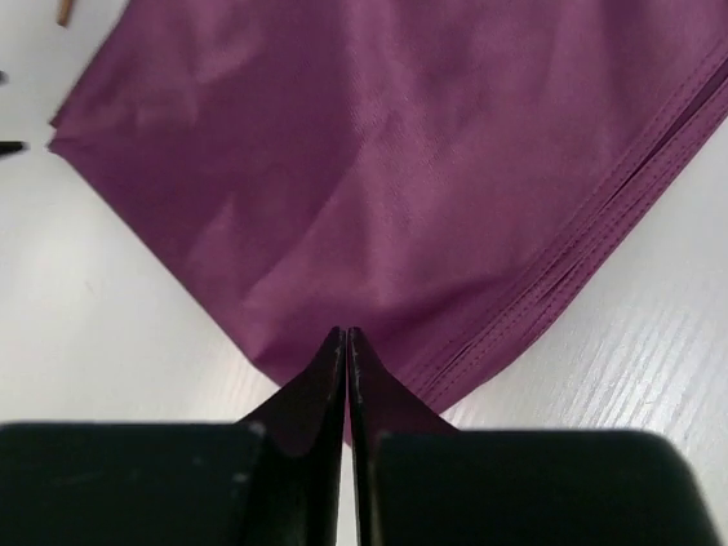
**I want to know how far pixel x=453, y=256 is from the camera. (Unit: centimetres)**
I'd estimate 21.2 cm.

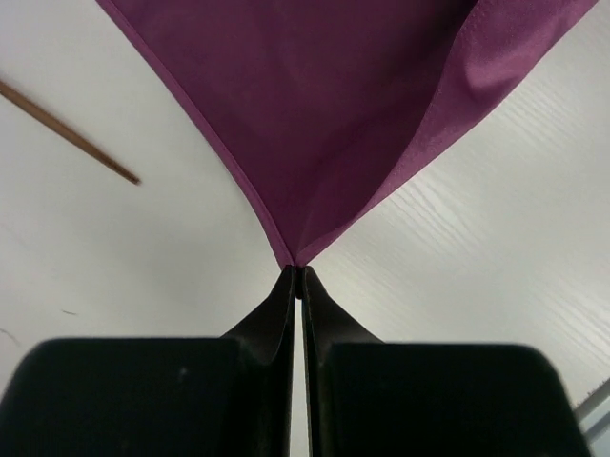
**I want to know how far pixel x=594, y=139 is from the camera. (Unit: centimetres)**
I'd estimate 23.0 cm.

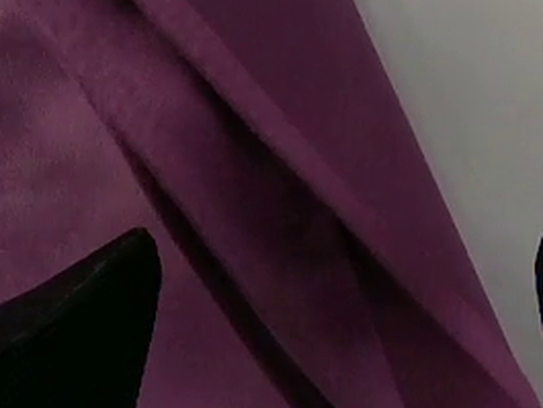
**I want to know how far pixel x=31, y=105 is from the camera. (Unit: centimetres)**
I'd estimate 18.0 cm.

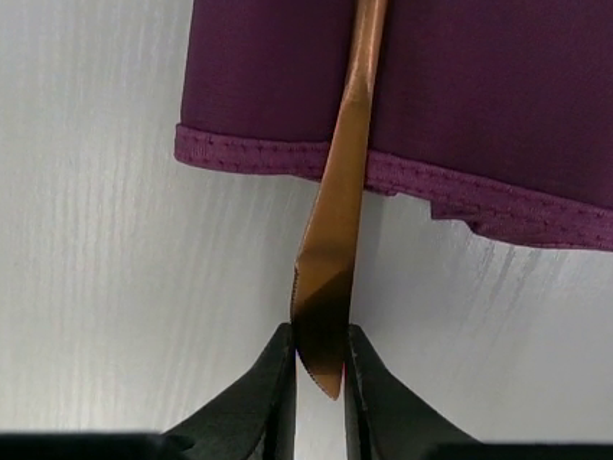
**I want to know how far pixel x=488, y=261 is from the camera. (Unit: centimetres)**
I'd estimate 14.1 cm.

